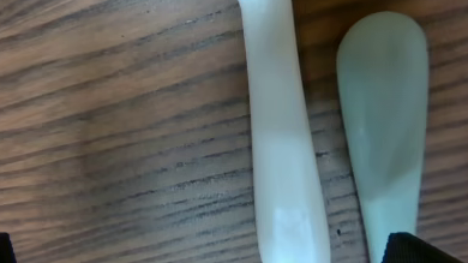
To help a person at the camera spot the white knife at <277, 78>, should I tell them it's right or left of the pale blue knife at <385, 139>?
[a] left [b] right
[a] left
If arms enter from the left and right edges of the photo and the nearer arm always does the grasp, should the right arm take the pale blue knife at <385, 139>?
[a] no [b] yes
[b] yes
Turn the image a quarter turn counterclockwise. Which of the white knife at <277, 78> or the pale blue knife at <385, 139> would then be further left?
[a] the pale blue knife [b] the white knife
[b] the white knife
